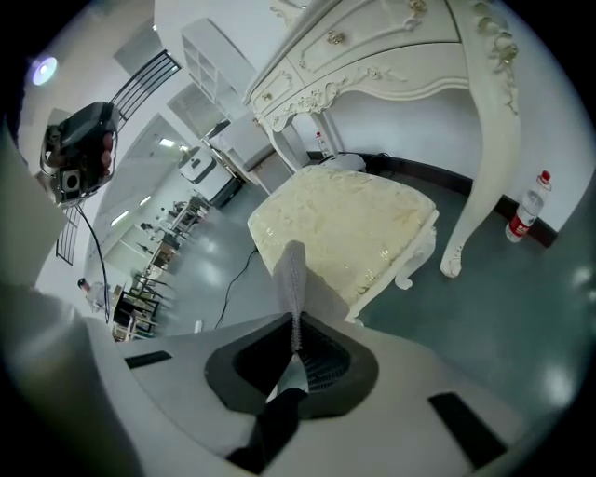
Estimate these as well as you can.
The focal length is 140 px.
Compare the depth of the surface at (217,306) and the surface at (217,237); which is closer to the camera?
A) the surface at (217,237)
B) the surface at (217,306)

B

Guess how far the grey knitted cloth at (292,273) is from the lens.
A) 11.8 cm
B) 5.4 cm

A

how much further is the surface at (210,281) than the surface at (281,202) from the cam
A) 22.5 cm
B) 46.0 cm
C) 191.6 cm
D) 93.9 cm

D

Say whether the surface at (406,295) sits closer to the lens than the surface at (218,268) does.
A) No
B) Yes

B

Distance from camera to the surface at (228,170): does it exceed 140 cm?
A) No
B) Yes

B

